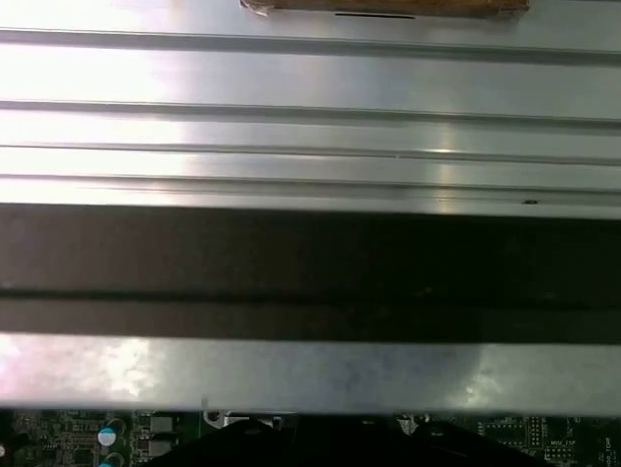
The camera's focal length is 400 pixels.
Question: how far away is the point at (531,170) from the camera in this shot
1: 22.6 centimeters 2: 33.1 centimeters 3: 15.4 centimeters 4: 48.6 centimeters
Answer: 1

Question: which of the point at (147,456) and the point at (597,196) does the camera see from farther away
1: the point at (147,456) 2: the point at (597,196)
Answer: 2

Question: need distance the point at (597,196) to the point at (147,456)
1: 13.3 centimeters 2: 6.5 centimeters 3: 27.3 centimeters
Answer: 3

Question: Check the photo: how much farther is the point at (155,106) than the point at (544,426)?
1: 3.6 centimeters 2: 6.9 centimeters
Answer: 1

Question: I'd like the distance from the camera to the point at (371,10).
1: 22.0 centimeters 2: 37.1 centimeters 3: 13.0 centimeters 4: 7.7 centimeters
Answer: 1

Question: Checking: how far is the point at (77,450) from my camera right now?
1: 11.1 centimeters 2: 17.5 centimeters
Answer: 2

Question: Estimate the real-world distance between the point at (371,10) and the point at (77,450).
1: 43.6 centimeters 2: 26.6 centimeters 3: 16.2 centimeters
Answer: 2

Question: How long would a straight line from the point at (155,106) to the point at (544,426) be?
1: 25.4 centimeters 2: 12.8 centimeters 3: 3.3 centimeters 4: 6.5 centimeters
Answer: 1

